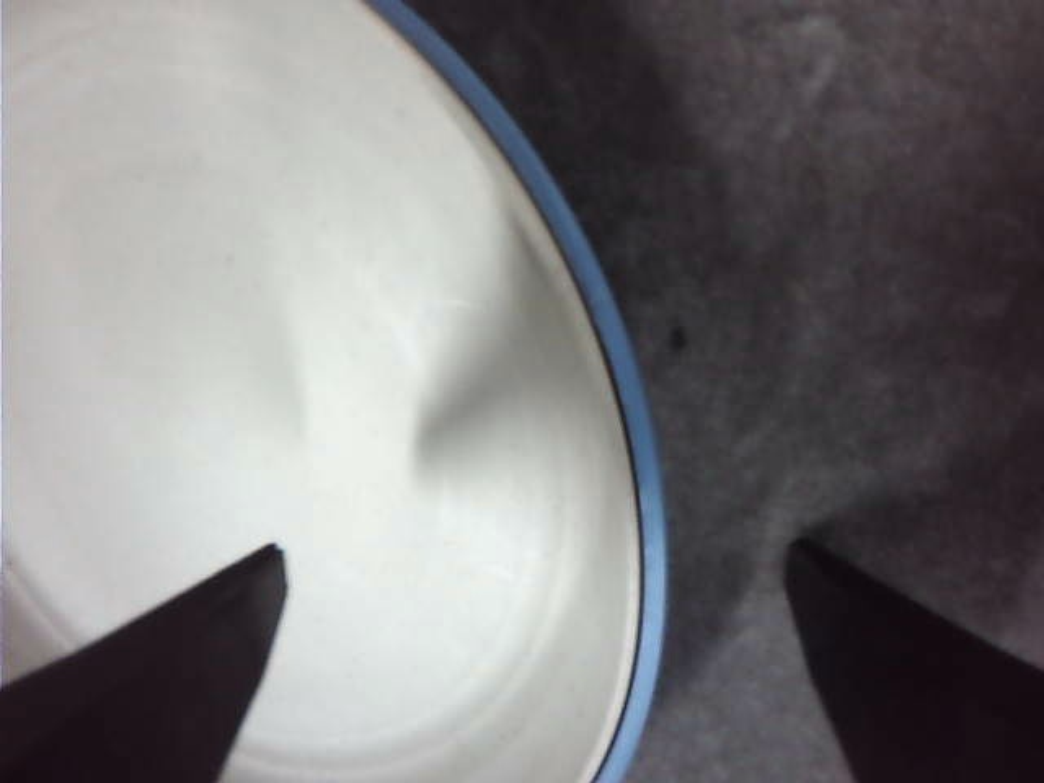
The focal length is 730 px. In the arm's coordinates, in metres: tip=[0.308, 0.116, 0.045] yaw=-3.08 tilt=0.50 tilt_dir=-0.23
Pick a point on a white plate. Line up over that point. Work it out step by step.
White plate: pixel (299, 327)
Spot straight below the gripper: (564, 544)
Error right in the image ~ -0.059 m
Error up in the image ~ 0.035 m
Image right, in the arm's axes = (cos(yaw), sin(yaw)) = (cos(-3.08), sin(-3.08)) = (-0.998, -0.062)
Image up, in the arm's axes = (-sin(yaw), cos(yaw)) = (0.062, -0.998)
Move = error right * image right + error up * image up = -0.059 * (-0.998, -0.062) + 0.035 * (0.062, -0.998) = (0.061, -0.031) m
Goal = tip + move = (0.308, 0.116) + (0.061, -0.031) = (0.369, 0.085) m
Distance to move = sqrt(0.061**2 + (-0.031)**2) = 0.068 m
Lined up already (within 0.02 m)? 0.068 >= 0.02, so no
